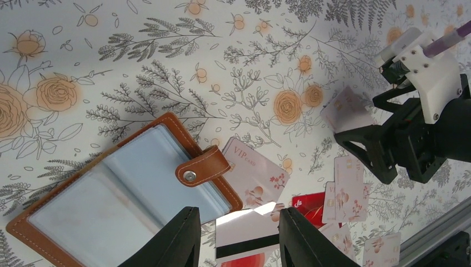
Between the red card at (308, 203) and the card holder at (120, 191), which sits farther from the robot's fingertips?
The red card.
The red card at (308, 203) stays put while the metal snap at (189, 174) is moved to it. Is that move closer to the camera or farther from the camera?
Farther.
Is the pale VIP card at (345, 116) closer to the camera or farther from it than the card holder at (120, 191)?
Farther.
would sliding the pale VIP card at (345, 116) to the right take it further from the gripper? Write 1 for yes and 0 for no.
1
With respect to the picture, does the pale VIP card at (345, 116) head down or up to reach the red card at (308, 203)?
Down.
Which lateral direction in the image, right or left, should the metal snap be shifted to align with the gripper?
Right.
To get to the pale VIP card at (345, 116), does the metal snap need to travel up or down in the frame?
Up.
